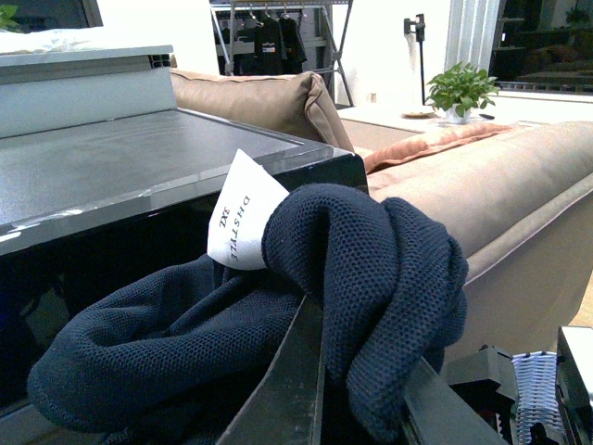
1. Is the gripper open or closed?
The gripper looks closed on what it is holding.
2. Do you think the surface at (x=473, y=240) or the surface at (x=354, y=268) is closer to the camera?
Should be the surface at (x=354, y=268).
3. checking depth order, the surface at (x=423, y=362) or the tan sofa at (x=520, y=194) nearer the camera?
It looks like the surface at (x=423, y=362) is nearer.
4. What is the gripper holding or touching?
It is holding a bunched-up piece of dark navy fabric.
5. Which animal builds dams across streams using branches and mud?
The beaver
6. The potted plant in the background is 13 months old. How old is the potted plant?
13 months
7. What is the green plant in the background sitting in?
The green plant is in a white pot.
